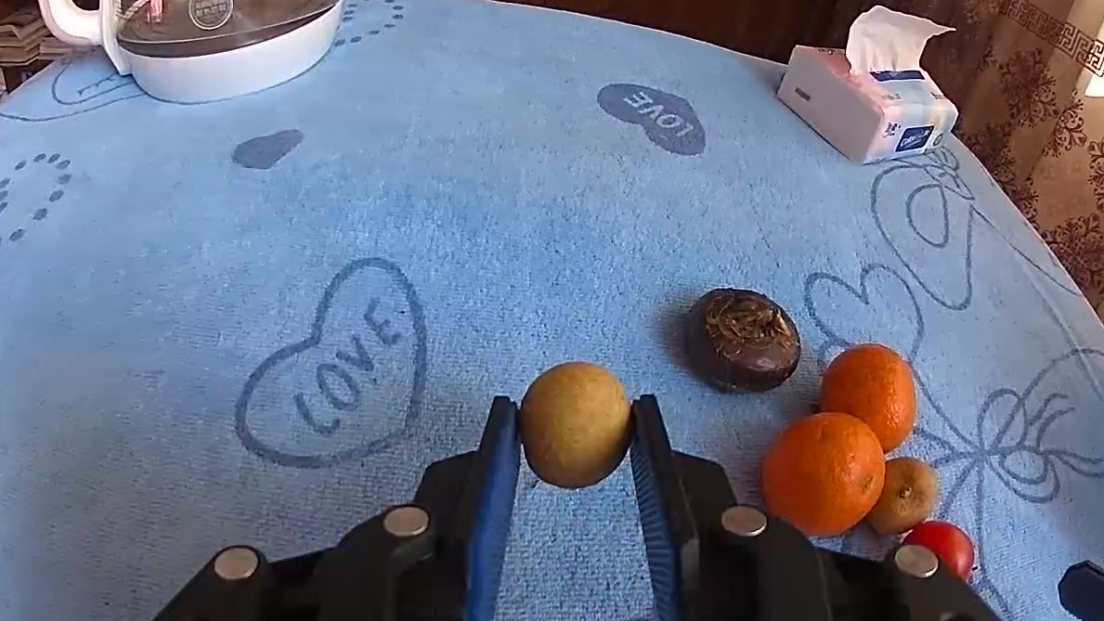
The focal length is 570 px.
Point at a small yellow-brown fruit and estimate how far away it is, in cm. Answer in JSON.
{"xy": [577, 438], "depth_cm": 10.9}
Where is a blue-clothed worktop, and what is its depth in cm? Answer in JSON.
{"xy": [211, 230], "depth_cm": 19.0}
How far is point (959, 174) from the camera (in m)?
0.380
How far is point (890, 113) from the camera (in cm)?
32.4
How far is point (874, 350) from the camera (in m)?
0.177
